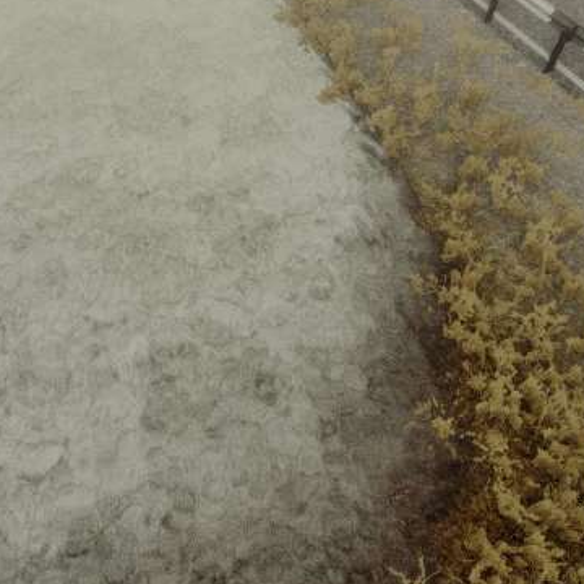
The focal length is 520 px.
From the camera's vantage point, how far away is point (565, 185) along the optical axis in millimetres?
7773

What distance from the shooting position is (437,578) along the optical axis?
504 cm

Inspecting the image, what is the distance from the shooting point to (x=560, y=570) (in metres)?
5.11

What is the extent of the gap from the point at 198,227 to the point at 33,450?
3478mm

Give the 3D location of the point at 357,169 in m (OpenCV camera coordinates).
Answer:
(1.06, -2.02, 8.23)

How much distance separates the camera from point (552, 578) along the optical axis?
16.3 ft

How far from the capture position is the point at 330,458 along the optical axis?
567 cm

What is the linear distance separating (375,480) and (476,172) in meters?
4.75

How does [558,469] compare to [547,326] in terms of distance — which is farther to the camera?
[547,326]

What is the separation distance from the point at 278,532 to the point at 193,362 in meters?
2.07

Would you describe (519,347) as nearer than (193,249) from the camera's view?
Yes

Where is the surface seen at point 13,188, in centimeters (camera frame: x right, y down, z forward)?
(-430, -163, 789)

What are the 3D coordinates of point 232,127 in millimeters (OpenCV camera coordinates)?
(-1059, -2971, 8976)

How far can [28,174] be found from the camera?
26.5ft

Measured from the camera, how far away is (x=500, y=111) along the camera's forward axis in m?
8.47

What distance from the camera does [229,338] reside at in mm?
6490

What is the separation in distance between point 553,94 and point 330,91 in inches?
161

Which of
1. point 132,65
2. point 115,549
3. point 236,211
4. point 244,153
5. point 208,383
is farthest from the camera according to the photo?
point 132,65

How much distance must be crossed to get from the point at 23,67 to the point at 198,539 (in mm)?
9308

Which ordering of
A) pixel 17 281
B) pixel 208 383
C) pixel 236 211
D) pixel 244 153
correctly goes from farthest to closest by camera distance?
1. pixel 244 153
2. pixel 236 211
3. pixel 17 281
4. pixel 208 383

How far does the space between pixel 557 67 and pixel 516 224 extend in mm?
4324

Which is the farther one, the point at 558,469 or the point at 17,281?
the point at 17,281

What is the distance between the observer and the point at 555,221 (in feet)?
23.4
